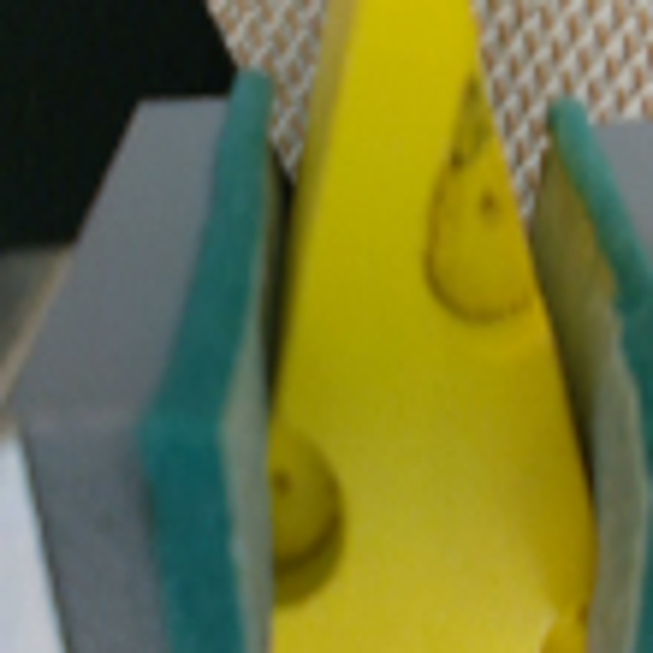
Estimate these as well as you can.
the point at (382, 198) distance from lens: 0.063 metres
point-to-point distance the point at (382, 198)–the point at (400, 234): 0.003 metres
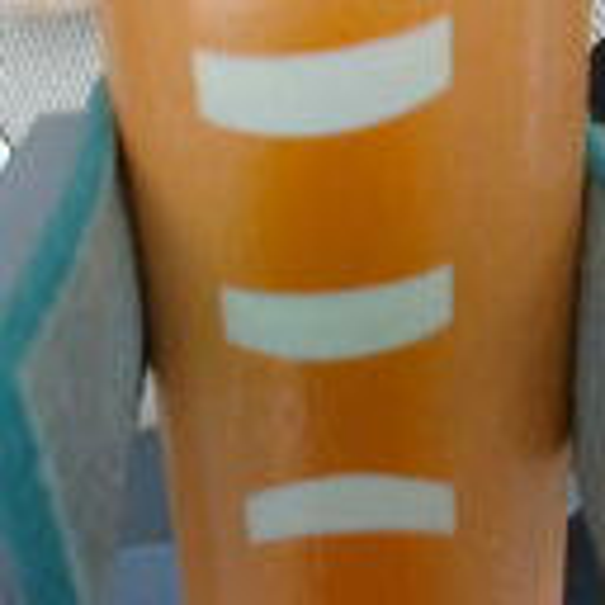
the point at (356, 134) distance from lens: 0.070 metres
point-to-point distance the point at (456, 560)–the point at (304, 545): 0.024 metres
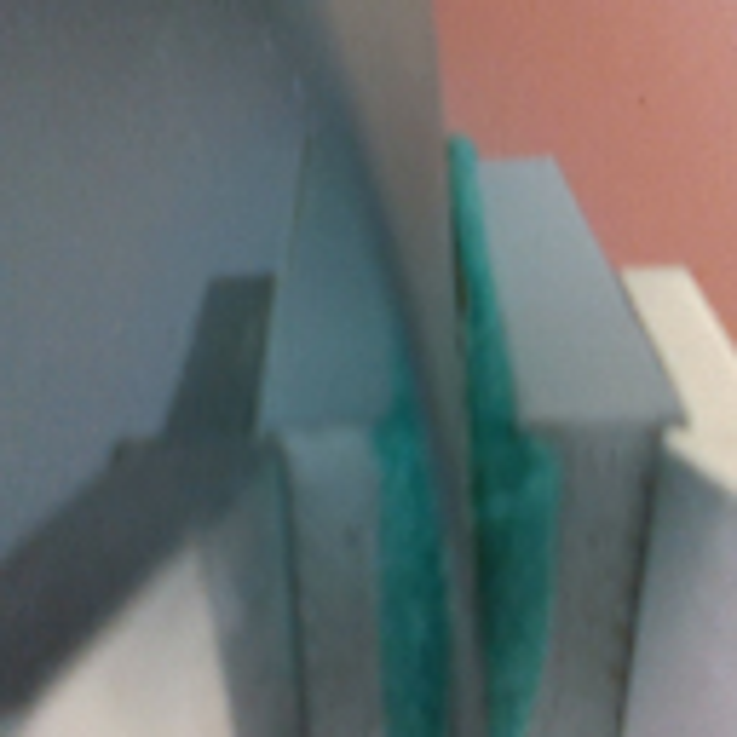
the point at (711, 215) distance from lens: 0.143 metres
point-to-point distance the point at (728, 227)–the point at (613, 187): 0.025 metres
